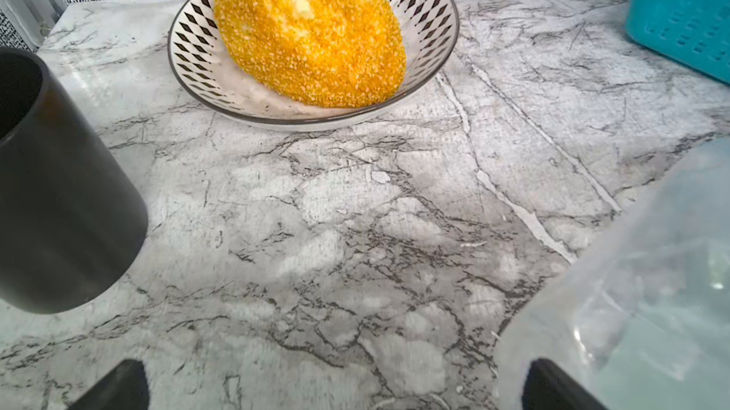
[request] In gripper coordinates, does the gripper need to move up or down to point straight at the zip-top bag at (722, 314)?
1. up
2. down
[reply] 2
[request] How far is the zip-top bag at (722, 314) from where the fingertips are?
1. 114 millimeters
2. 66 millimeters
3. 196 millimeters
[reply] 3
